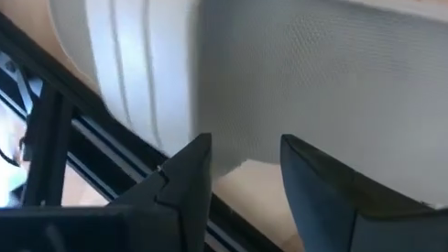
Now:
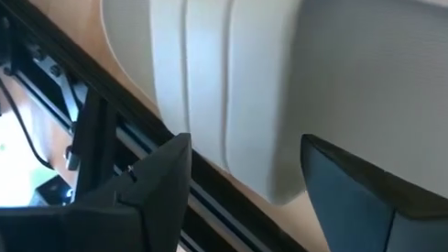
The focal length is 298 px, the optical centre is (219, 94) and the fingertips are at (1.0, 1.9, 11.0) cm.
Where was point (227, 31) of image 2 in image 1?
[147, 23]
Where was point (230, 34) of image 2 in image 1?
[149, 26]
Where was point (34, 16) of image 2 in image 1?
out of view
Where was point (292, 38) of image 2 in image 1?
[197, 31]
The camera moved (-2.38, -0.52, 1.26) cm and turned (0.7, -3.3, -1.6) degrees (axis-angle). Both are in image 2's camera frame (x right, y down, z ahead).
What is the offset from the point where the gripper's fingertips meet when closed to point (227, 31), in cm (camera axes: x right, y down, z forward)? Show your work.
Match in image 1: (147, 23)
Lens distortion: small
Without the rotation = (147, 23) rotated by (-0.7, 3.3, 1.6) degrees = (167, 26)
Disparity in x = 167 − 227 = -60 px
Pixels from centre = 167 − 219 = -52 px
Depth = (focal length × move right − pixels from centre × move ahead) ÷ disparity = (298 × (-2.38) − (-52) × 1.26) ÷ (-60) = (-709.24 − (-65.52)) ÷ (-60) = -643.72 ÷ (-60) = 10.7 cm
Right of the camera = (x − centre x) × depth ÷ focal length = (227 − 219) × 10.7 ÷ 298 = 0.3 cm
Down from the camera = (y − centre y) × depth ÷ focal length = (31 − 94) × 10.7 ÷ 298 = -2.3 cm
Offset = (right, down, depth) − fingertips = (0.3, -2.3, 10.7) − (1.0, 1.9, 11.0) = (-0.7, -4.2, -0.3) cm
Would the fingertips close on that exact spot? no
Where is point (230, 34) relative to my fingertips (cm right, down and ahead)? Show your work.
Match in image 1: (149, 26)
Lens distortion: small
Without the rotation = (149, 26) rotated by (-0.7, 3.3, 1.6) degrees = (169, 29)
Disparity in x = 169 − 230 = -61 px
Pixels from centre = 169 − 219 = -50 px
Depth = (focal length × move right − pixels from centre × move ahead) ÷ disparity = (298 × (-2.38) − (-50) × 1.26) ÷ (-61) = (-709.24 − (-63)) ÷ (-61) = -646.24 ÷ (-61) = 10.6 cm
Right of the camera = (x − centre x) × depth ÷ focal length = (230 − 219) × 10.6 ÷ 298 = 0.4 cm
Down from the camera = (y − centre y) × depth ÷ focal length = (34 − 94) × 10.6 ÷ 298 = -2.1 cm
Offset = (right, down, depth) − fingertips = (0.4, -2.1, 10.6) − (1.0, 1.9, 11.0) = (-0.6, -4.0, -0.4) cm
Would the fingertips close on that exact spot? no
